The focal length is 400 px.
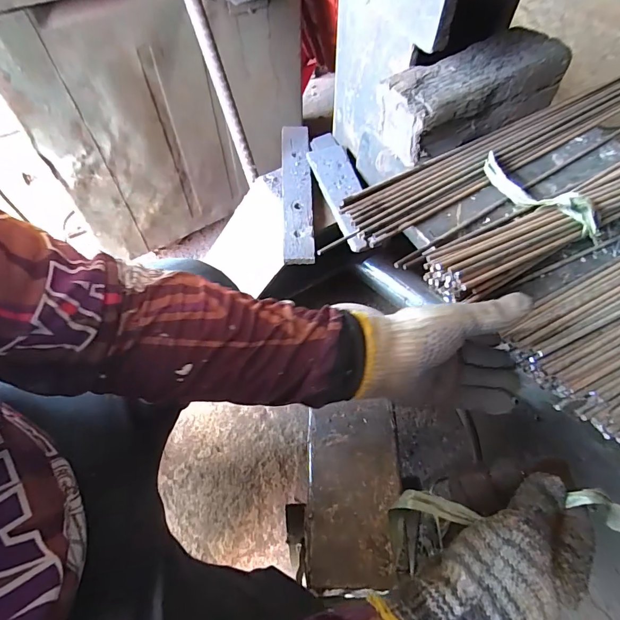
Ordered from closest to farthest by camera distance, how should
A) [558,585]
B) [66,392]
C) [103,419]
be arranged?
[558,585]
[66,392]
[103,419]

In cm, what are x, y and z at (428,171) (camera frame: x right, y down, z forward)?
(13.6, -15.9, 46.0)

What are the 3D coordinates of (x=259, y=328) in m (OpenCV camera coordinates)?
(-0.038, 0.014, 0.303)

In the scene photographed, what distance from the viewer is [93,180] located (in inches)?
26.53

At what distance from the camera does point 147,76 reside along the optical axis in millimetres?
616

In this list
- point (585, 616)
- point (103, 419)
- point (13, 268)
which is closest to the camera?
point (13, 268)

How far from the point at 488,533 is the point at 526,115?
1.638ft

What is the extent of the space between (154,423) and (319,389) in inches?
7.30

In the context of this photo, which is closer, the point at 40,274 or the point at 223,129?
the point at 40,274

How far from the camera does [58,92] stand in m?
0.558

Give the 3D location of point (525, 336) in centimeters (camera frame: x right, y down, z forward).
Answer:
(19.3, 2.4, 35.8)

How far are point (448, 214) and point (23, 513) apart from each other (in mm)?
451

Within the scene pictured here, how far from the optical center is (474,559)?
9.87 inches

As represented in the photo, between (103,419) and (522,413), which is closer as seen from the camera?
(103,419)

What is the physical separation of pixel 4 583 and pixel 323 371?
229 millimetres

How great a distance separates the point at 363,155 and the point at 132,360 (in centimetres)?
48.7

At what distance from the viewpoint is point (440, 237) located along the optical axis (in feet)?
1.367

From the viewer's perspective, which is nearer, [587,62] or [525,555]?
[525,555]

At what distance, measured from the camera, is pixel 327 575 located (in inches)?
14.66

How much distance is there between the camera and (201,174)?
2.589ft

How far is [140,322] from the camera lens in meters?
0.283

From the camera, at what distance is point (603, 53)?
4.411 feet

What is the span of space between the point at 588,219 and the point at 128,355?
0.440 meters
